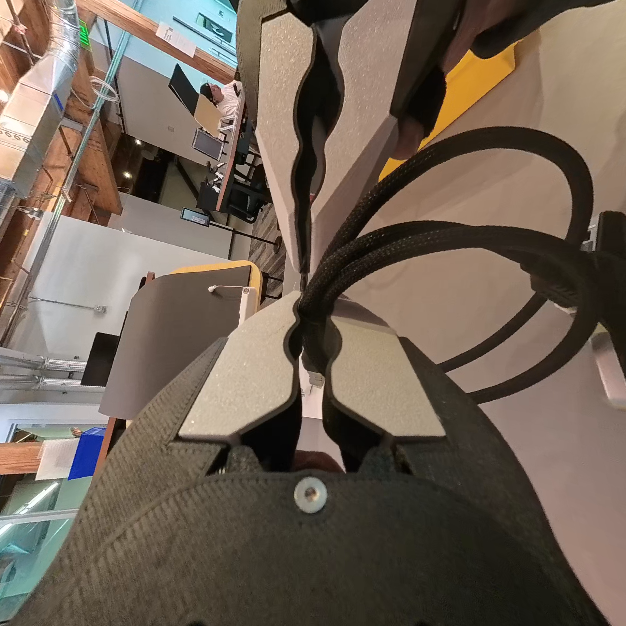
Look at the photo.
> Does the camera see the surface at 38,556 at a greater distance than the surface at 227,282? Answer yes or no.
yes
> What's the range from the camera to the surface at 603,241? Measure in meters. A rough figure will do.
roughly 0.13 m
> Find the distance between the surface at 38,556 and the surface at 246,415. Measure in meters. A rough figure will do.
roughly 5.74 m
